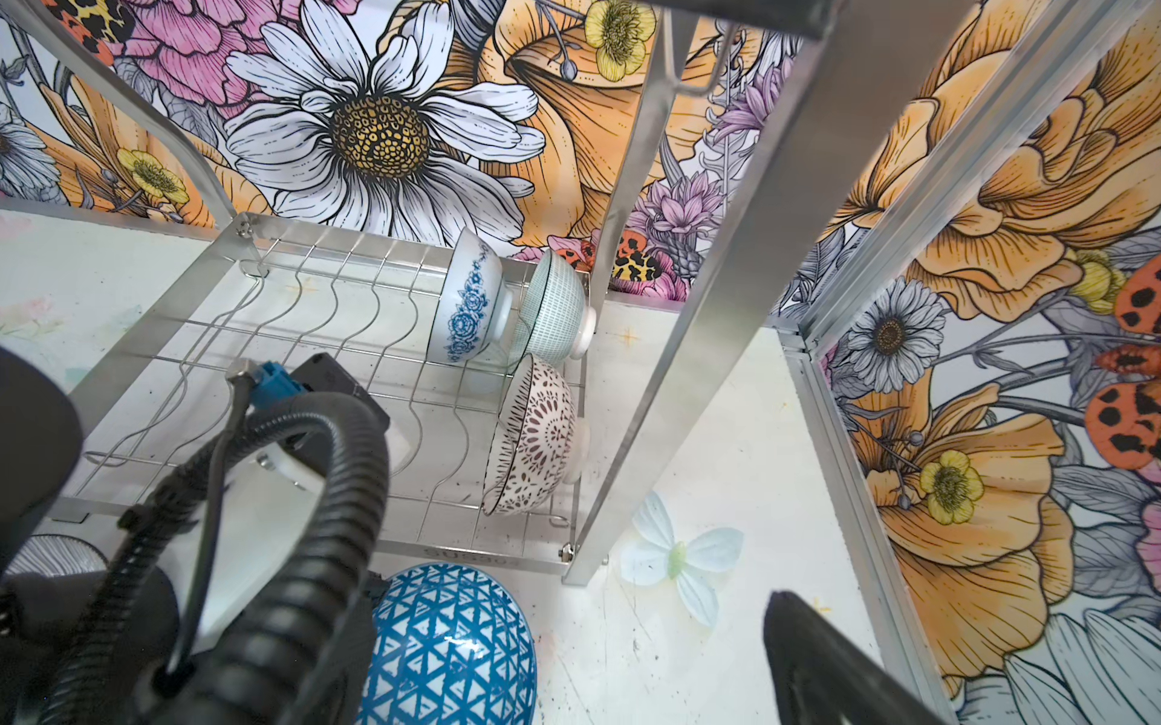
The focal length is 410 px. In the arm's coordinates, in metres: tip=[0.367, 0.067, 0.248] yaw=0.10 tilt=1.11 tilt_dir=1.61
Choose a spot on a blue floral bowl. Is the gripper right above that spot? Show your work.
Blue floral bowl: pixel (467, 307)
Spot straight below the gripper: (528, 668)
Gap right in the picture ≈ -0.062 m
Gap up in the picture ≈ 0.224 m
Picture right, in the arm's axes = (cos(yaw), sin(yaw)) = (cos(0.10), sin(0.10)) = (0.995, 0.100)
Picture up, in the arm's axes = (-sin(yaw), cos(yaw)) = (-0.100, 0.995)
Move = gap right × picture right + gap up × picture up = -0.062 × (0.995, 0.100) + 0.224 × (-0.100, 0.995) = (-0.084, 0.217) m
Target = tip + move = (0.367, 0.067) + (-0.084, 0.217) = (0.283, 0.284) m
Distance to move = √((-0.084)² + 0.217²) = 0.233 m
Lined up (within 0.02 m)? 0.233 ≥ 0.02, so no
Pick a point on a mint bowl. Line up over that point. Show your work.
Mint bowl: pixel (557, 307)
Spot straight below the gripper: (528, 668)
Gap right in the picture ≈ 0.009 m
Gap up in the picture ≈ 0.225 m
Picture right, in the arm's axes = (cos(yaw), sin(yaw)) = (cos(0.10), sin(0.10)) = (0.995, 0.100)
Picture up, in the arm's axes = (-sin(yaw), cos(yaw)) = (-0.100, 0.995)
Move = gap right × picture right + gap up × picture up = 0.009 × (0.995, 0.100) + 0.225 × (-0.100, 0.995) = (-0.014, 0.225) m
Target = tip + move = (0.367, 0.067) + (-0.014, 0.225) = (0.353, 0.292) m
Distance to move = √((-0.014)² + 0.225²) = 0.225 m
Lined up before the move (within 0.02 m)? 0.225 ≥ 0.02, so no
